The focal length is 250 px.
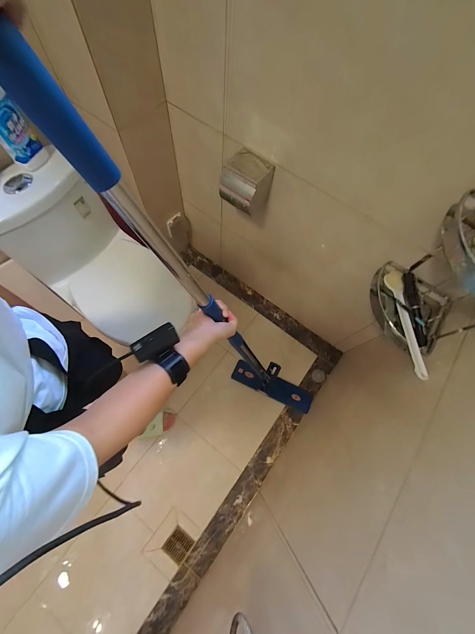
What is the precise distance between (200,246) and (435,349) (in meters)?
1.068

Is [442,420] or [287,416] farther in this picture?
[287,416]

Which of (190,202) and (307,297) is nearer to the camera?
(190,202)

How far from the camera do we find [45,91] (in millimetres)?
169

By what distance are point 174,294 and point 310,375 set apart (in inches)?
30.55

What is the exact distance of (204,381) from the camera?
4.022 feet

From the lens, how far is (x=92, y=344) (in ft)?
2.136

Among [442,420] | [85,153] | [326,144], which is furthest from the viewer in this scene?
[326,144]

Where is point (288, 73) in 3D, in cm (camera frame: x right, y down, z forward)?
(10.0, -48.5, 49.9)

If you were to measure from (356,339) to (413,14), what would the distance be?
0.988 m

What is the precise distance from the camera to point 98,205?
0.793 meters

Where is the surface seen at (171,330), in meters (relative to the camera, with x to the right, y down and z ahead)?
(-0.101, 0.020, 0.373)

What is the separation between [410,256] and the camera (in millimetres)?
760

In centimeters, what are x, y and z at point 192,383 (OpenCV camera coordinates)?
(-23.0, 33.4, 122.0)

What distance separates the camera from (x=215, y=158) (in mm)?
823

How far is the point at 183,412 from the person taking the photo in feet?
3.847

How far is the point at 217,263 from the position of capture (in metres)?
1.355

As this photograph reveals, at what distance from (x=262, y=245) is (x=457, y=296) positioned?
704 mm

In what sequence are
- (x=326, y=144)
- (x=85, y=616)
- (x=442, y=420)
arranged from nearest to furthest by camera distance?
1. (x=442, y=420)
2. (x=326, y=144)
3. (x=85, y=616)

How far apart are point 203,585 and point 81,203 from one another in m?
1.448

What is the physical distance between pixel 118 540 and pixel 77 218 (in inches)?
48.14

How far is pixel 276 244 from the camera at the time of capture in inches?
42.34

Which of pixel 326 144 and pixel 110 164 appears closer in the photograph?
pixel 110 164
